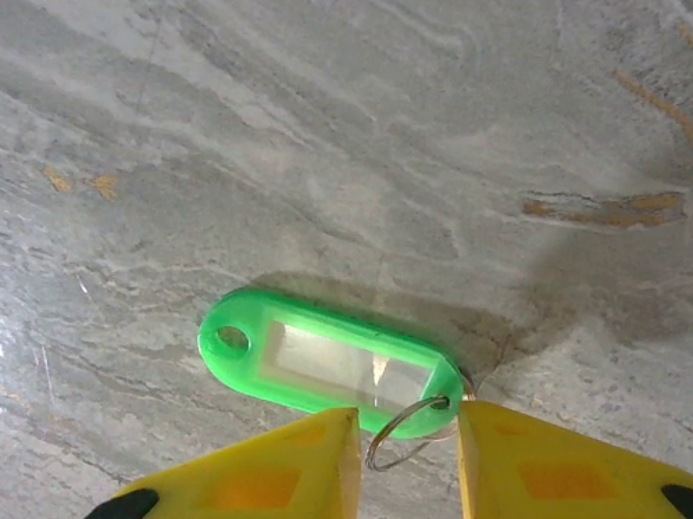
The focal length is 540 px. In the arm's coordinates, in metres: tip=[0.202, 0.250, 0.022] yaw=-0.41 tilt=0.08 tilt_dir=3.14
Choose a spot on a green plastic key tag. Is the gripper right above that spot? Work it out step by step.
Green plastic key tag: pixel (325, 364)
Where the gripper would land: (411, 405)
Offset right in the picture ≈ -0.016 m
Offset up in the picture ≈ 0.008 m
Picture right, in the arm's axes = (cos(yaw), sin(yaw)) = (cos(-0.41), sin(-0.41)) = (0.917, -0.399)
Picture up, in the arm's axes = (-sin(yaw), cos(yaw)) = (0.399, 0.917)
Move = offset right × picture right + offset up × picture up = -0.016 × (0.917, -0.399) + 0.008 × (0.399, 0.917) = (-0.011, 0.014) m
Goal = tip + move = (0.202, 0.250) + (-0.011, 0.014) = (0.191, 0.264) m
Distance to move = √((-0.011)² + 0.014²) = 0.018 m
Lined up (within 0.02 m)? 0.018 < 0.02, so yes
